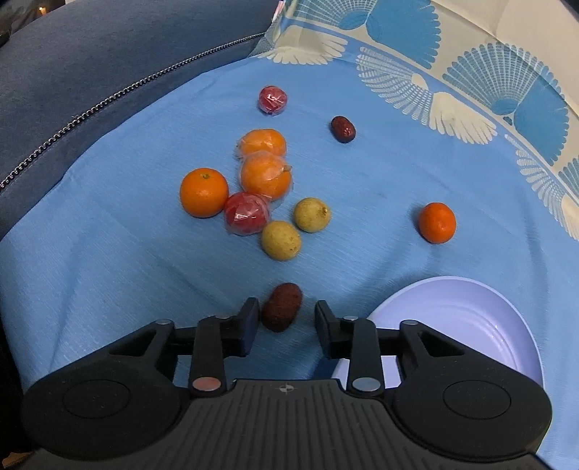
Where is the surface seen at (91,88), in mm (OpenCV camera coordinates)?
(-201, -158, 186)

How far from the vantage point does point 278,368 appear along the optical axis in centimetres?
15.0

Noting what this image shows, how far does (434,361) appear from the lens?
61 mm

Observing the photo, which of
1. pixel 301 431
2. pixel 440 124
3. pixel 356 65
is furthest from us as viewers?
pixel 356 65

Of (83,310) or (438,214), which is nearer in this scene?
(83,310)

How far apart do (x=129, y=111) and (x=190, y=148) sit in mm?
110

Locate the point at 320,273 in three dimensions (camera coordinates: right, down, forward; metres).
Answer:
(0.023, 0.021, 0.190)

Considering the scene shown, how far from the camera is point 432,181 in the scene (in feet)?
0.838

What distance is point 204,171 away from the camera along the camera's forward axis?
0.620 feet

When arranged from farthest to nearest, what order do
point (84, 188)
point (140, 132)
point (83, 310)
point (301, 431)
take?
point (140, 132) > point (84, 188) > point (83, 310) > point (301, 431)

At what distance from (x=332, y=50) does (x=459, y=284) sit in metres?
0.440

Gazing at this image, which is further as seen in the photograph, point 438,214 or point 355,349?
point 438,214

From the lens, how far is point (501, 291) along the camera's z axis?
0.638 feet

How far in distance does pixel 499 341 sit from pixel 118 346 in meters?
0.251

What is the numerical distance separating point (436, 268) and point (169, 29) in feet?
1.264

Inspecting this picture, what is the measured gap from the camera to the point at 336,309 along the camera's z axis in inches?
6.94

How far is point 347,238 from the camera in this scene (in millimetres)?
208

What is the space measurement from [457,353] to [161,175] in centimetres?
24.2

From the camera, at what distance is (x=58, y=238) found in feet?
0.554

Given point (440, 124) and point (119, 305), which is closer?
point (119, 305)

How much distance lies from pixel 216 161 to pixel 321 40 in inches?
13.89

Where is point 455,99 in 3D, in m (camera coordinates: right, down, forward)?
(0.291, -0.250, 0.354)

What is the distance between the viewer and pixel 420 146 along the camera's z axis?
0.285 meters
